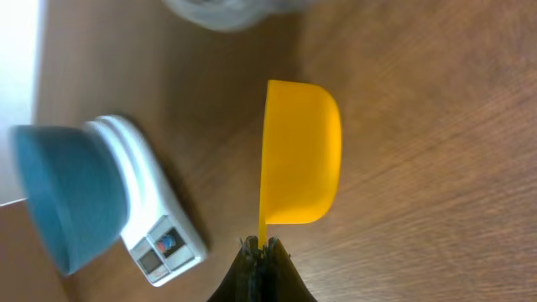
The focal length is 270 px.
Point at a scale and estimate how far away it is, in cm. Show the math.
Pixel: (164, 246)
Endpoints: (94, 121), (180, 273)
Size in pixels = √((180 - 94)² + (273 - 121)²) = 175 px
True size ≈ 20.4 cm
Depth = focal length · true size / size in pixels = 270 · 20.4 / 175 = 31.5 cm
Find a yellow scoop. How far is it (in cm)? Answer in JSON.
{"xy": [300, 162], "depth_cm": 8.5}
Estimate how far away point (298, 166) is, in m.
0.085
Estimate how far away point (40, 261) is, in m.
0.868
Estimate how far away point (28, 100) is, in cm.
59.1
